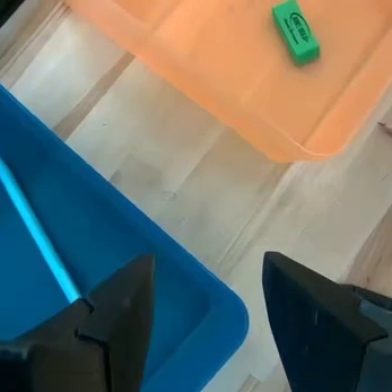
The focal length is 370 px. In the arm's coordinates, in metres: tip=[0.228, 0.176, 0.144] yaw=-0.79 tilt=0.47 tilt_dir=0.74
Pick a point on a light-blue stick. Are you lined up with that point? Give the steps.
Light-blue stick: pixel (38, 230)
Where the gripper would land: (198, 261)
Gap right in the image ~ -0.110 m
Gap up in the image ~ 0.020 m
Image right, in the arm's axes = (cos(yaw), sin(yaw)) = (cos(-0.79), sin(-0.79)) = (0.704, -0.710)
Image up, in the arm's axes = (-sin(yaw), cos(yaw)) = (0.710, 0.704)
Move = gap right * image right + gap up * image up = -0.110 * (0.704, -0.710) + 0.020 * (0.710, 0.704) = (-0.063, 0.092) m
New position = tip + move = (0.228, 0.176) + (-0.063, 0.092) = (0.165, 0.268) m
Distance to move = sqrt((-0.063)**2 + 0.092**2) = 0.112 m
Lined up (within 0.02 m)? 0.112 >= 0.02, so no
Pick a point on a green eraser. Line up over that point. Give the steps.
Green eraser: pixel (296, 32)
Where the gripper would land: (198, 261)
Gap right in the image ~ 0.080 m
Gap up in the image ~ 0.170 m
Image right, in the arm's axes = (cos(yaw), sin(yaw)) = (cos(-0.79), sin(-0.79)) = (0.704, -0.710)
Image up, in the arm's axes = (-sin(yaw), cos(yaw)) = (0.710, 0.704)
Move = gap right * image right + gap up * image up = 0.080 * (0.704, -0.710) + 0.170 * (0.710, 0.704) = (0.177, 0.063) m
New position = tip + move = (0.228, 0.176) + (0.177, 0.063) = (0.405, 0.239) m
Distance to move = sqrt(0.177**2 + 0.063**2) = 0.188 m
Already lined up (within 0.02 m)? 0.188 >= 0.02, so no
